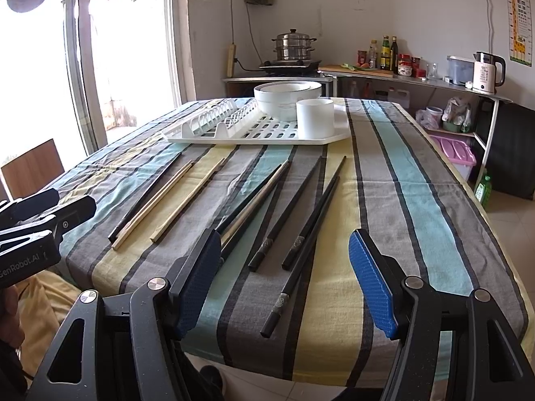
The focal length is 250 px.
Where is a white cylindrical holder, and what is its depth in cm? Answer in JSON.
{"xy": [315, 115], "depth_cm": 40.6}
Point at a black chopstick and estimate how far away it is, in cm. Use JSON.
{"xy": [288, 262], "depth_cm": 20.1}
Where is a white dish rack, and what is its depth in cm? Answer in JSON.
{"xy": [195, 130], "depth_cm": 48.5}
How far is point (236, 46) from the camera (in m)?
1.573
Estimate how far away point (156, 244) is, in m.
0.222
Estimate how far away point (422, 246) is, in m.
0.204
